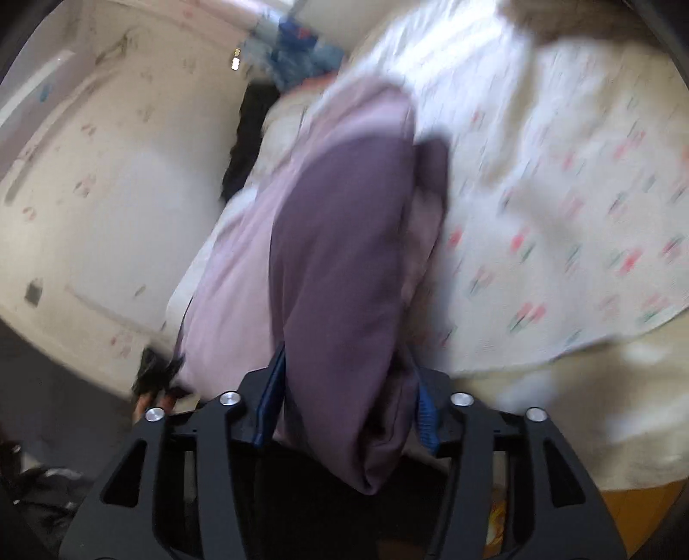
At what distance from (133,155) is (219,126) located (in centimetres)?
56.5

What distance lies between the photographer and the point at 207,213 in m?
1.127

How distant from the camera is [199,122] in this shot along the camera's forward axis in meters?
1.162

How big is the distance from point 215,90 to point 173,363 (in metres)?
1.621

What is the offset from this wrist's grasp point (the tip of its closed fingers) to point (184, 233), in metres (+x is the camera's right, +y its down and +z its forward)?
(-0.719, -0.253, 0.908)

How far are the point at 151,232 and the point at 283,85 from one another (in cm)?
95.8

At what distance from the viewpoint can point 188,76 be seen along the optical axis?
1.051 meters

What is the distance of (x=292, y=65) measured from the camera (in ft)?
3.198

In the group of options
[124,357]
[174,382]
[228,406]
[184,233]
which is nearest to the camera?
[228,406]

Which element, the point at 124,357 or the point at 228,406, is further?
the point at 124,357

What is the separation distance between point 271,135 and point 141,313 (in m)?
0.958

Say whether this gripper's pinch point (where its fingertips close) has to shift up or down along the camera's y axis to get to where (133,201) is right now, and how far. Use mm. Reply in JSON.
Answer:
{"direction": "up", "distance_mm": 393}

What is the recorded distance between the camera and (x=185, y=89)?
110.4 centimetres

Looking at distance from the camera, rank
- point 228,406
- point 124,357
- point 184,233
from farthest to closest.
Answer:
point 184,233, point 124,357, point 228,406

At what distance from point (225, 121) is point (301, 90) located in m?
0.547

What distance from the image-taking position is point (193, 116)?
1.137 m

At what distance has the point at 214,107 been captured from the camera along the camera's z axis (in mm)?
1244

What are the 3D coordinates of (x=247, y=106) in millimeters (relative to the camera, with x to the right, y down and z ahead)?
(-511, -938, 1135)

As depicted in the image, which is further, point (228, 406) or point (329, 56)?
point (329, 56)

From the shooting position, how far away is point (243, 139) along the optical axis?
1125 mm

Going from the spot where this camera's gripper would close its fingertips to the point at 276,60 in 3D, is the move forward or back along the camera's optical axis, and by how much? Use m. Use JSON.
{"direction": "forward", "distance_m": 0.815}

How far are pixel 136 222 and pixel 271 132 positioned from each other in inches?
28.97

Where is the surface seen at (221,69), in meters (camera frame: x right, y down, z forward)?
(-0.706, -1.230, 1.050)

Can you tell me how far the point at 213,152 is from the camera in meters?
1.204

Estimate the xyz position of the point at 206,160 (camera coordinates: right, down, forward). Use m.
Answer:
(-0.718, -0.638, 1.165)

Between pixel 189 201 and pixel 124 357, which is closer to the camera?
pixel 124 357

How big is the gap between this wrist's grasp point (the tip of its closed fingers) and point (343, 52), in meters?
1.431
